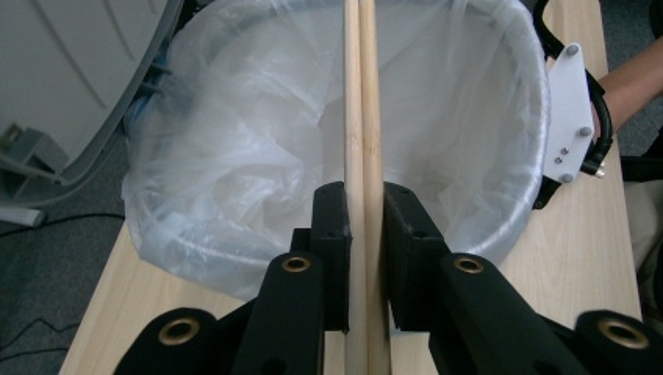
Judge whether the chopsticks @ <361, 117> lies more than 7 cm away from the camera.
Yes
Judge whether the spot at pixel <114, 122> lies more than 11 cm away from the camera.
Yes
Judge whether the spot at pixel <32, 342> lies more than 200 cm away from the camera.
No
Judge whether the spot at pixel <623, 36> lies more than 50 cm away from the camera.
Yes
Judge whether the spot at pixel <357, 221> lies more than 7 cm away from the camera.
Yes
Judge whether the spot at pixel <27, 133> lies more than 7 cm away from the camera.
Yes
